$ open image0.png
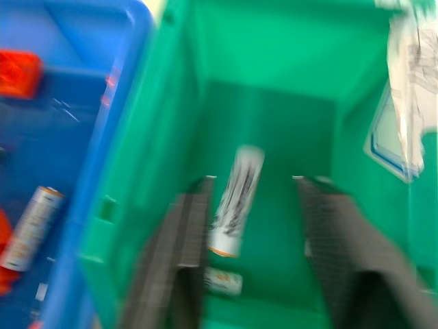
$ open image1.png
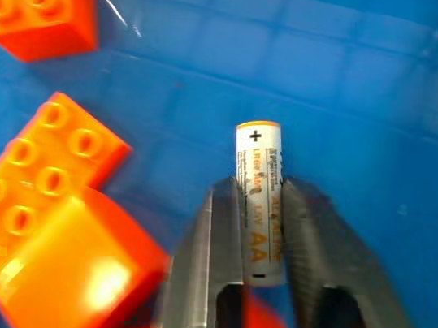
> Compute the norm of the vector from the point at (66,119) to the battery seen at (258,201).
6.9 centimeters
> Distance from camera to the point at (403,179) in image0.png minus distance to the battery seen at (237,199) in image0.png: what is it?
-6.9 centimeters
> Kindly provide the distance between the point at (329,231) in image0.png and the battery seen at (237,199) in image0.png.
12.0 centimeters
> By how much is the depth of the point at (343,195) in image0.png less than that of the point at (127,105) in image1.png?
4.8 centimeters
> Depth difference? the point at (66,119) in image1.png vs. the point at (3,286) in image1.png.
2.3 centimeters
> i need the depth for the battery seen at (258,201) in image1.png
9.3 centimeters
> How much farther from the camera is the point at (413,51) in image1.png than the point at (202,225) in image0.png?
5.2 centimeters
